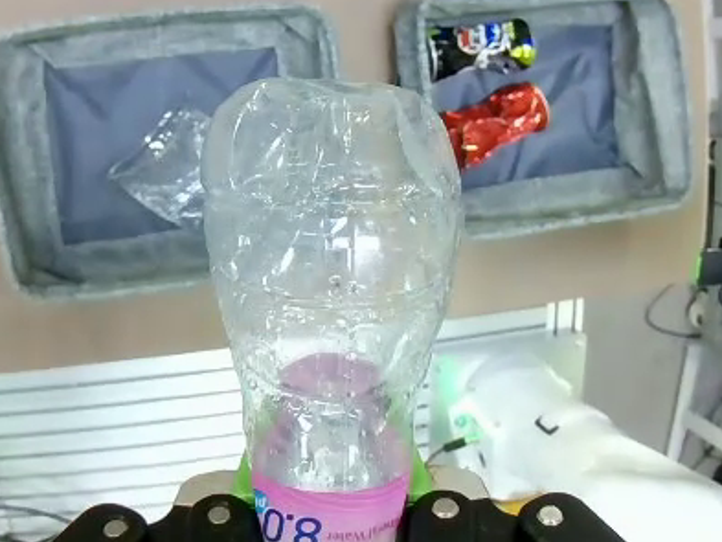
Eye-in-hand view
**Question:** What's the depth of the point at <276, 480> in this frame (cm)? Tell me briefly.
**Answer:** The point at <276, 480> has a depth from the camera of 11 centimeters.

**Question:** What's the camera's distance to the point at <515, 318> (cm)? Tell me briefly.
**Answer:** The point at <515, 318> lies at roughly 88 centimeters from the camera.

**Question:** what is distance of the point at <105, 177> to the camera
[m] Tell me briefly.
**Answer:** In camera coordinates, the point at <105, 177> has a depth of 0.55 meters.

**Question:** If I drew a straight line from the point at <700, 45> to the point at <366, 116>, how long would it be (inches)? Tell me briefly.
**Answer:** Measured in 3D, the distance from the point at <700, 45> to the point at <366, 116> is 30 inches.

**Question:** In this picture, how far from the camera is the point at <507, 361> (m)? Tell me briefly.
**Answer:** The point at <507, 361> is at a depth of 0.86 meters.

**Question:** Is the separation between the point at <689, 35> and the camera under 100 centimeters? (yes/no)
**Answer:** yes

